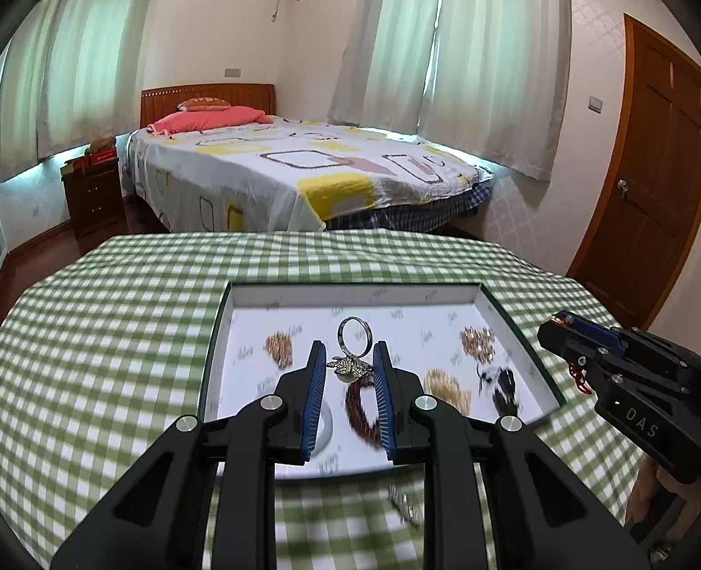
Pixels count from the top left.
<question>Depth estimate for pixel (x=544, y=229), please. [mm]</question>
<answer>1384 millimeters</answer>
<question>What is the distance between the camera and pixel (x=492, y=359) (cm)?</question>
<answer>28.8 centimeters</answer>
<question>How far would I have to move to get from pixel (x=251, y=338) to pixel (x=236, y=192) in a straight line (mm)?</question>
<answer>469 millimeters</answer>
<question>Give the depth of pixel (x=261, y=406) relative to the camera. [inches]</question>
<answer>2.9 inches</answer>
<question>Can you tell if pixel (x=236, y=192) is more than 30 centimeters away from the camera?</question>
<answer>yes</answer>
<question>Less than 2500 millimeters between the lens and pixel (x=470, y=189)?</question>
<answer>yes</answer>
